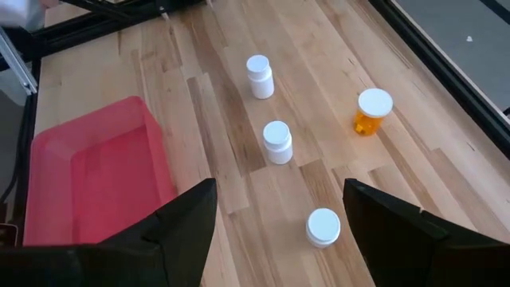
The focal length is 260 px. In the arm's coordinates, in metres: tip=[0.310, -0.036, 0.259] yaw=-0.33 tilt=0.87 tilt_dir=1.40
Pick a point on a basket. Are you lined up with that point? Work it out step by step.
Basket: pixel (96, 183)
Spot straight below the gripper: (305, 253)
Gap right in the picture ~ -0.337 m
Gap up in the picture ~ 0.110 m
Picture right, in the arm's axes = (cos(yaw), sin(yaw)) = (cos(-0.33), sin(-0.33)) = (0.946, -0.324)
Picture up, in the arm's axes = (-sin(yaw), cos(yaw)) = (0.324, 0.946)
Move = gap right * picture right + gap up * picture up = -0.337 * (0.946, -0.324) + 0.110 * (0.324, 0.946) = (-0.283, 0.213) m
New position = tip + move = (0.310, -0.036) + (-0.283, 0.213) = (0.027, 0.177) m
Length of the move = sqrt((-0.283)**2 + 0.213**2) = 0.354 m
Lined up (within 0.02 m)? 0.354 >= 0.02, so no
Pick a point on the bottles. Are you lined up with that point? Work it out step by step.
Bottles: pixel (277, 141)
Spot straight below the gripper: (305, 253)
Gap right in the picture ~ -0.024 m
Gap up in the picture ~ 0.130 m
Picture right, in the arm's axes = (cos(yaw), sin(yaw)) = (cos(-0.33), sin(-0.33)) = (0.946, -0.324)
Picture up, in the arm's axes = (-sin(yaw), cos(yaw)) = (0.324, 0.946)
Move = gap right * picture right + gap up * picture up = -0.024 * (0.946, -0.324) + 0.130 * (0.324, 0.946) = (0.019, 0.131) m
New position = tip + move = (0.310, -0.036) + (0.019, 0.131) = (0.329, 0.095) m
Length of the move = sqrt(0.019**2 + 0.131**2) = 0.132 m
Lined up (within 0.02 m)? 0.132 >= 0.02, so no
